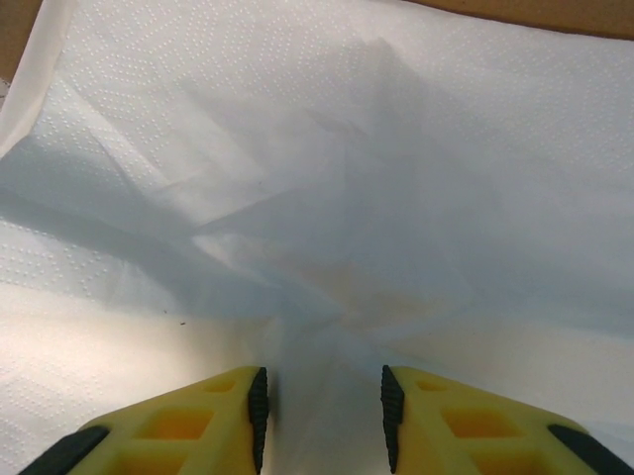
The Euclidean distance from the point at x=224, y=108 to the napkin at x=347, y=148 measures 4 cm.
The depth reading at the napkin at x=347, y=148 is 11 cm.
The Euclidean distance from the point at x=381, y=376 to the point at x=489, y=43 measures 10 cm.
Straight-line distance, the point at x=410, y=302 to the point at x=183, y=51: 10 cm.
